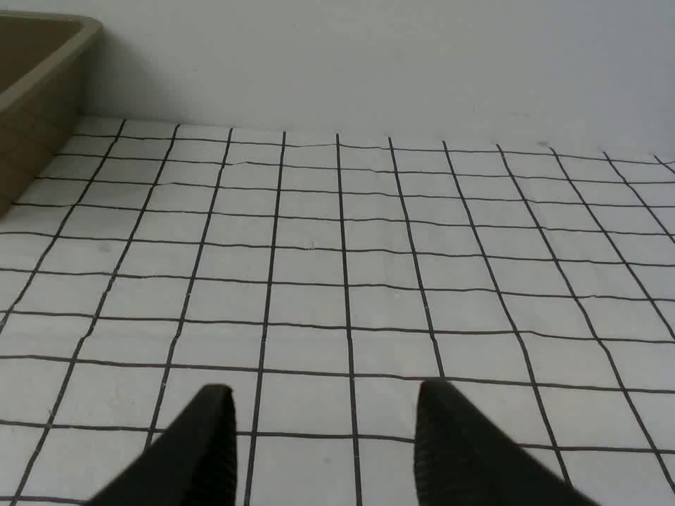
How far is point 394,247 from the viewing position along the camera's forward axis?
0.467 meters

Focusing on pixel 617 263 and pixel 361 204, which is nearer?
pixel 617 263

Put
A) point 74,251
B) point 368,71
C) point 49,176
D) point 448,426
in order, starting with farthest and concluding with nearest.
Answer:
point 368,71 → point 49,176 → point 74,251 → point 448,426

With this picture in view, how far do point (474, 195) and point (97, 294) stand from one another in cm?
31.6

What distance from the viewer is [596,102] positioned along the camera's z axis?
615mm

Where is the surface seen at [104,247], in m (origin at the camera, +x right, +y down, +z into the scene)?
(-0.160, -0.004, 0.432)

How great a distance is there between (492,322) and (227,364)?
16.7 centimetres

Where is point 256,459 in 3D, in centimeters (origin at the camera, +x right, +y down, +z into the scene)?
(-3.8, 9.8, 29.9)

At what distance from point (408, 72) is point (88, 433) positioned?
42.9cm

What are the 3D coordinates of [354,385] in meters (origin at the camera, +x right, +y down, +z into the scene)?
(0.009, 0.072, 0.345)

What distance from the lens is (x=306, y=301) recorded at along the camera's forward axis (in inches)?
15.87

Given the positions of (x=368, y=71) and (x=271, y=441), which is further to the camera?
(x=368, y=71)

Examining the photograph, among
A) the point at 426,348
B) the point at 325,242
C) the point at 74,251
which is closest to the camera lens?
the point at 426,348

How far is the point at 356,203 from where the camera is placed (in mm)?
517

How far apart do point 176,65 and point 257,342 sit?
0.331 m

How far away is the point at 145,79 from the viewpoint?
0.594 metres

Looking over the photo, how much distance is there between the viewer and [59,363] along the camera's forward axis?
0.336 m

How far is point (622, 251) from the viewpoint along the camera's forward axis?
491 millimetres

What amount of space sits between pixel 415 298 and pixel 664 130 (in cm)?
36.9

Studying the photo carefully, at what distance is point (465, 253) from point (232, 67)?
11.13 inches

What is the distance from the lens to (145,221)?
0.466m

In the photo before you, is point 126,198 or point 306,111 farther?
point 306,111

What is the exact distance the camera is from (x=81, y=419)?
307mm
